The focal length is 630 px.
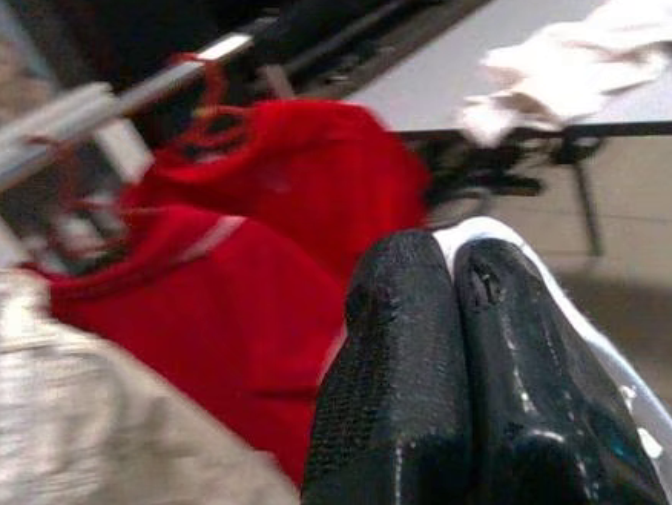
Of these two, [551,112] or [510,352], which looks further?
[551,112]

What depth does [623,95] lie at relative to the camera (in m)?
0.604

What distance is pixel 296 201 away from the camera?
2.558 ft

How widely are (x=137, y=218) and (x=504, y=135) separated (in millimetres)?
406

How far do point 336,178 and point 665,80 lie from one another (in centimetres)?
38.6

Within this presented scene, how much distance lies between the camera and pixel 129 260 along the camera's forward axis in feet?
2.207

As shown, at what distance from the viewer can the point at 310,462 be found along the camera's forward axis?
0.064 metres

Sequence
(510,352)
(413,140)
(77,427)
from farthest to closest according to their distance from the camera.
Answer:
1. (413,140)
2. (77,427)
3. (510,352)

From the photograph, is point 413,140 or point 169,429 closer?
point 169,429

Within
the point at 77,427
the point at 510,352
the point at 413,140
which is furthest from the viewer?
the point at 413,140

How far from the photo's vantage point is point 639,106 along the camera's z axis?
571mm

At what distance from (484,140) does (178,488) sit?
18.94 inches

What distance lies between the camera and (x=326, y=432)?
0.211 ft

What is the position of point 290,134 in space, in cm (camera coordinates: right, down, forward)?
(-5.3, -14.1, 74.0)

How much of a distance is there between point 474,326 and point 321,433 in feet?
0.067

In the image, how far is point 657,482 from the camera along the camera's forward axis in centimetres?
6.0

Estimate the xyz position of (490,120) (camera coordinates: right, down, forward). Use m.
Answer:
(0.172, -0.147, 0.670)

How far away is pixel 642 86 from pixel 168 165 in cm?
55.0

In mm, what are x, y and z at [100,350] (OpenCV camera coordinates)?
(-204, 85, 570)

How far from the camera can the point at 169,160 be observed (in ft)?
2.537

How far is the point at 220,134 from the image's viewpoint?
767mm

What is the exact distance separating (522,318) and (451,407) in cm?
1.4
